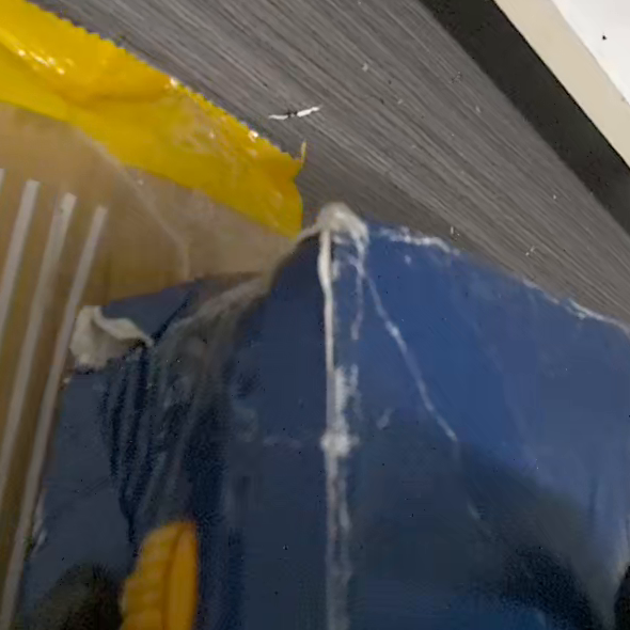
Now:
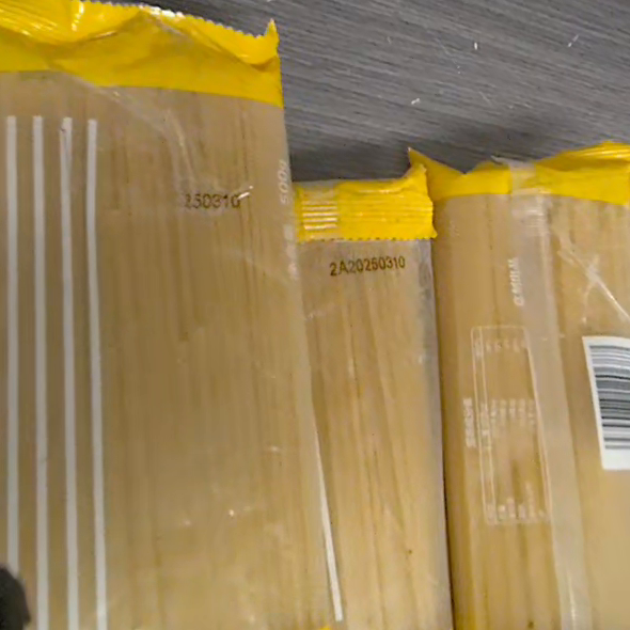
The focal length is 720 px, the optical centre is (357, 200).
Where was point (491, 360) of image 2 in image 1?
hidden
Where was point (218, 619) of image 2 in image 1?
out of view
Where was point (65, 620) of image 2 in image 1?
out of view
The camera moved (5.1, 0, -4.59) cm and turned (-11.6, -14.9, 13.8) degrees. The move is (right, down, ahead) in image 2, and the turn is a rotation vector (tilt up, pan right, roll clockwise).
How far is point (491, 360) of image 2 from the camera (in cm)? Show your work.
Match in image 1: hidden, so can't triangulate
Depth by eye ≈ 22.4 cm
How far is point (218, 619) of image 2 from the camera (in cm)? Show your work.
Match in image 1: out of view, so can't triangulate
Depth by eye ≈ 16.3 cm
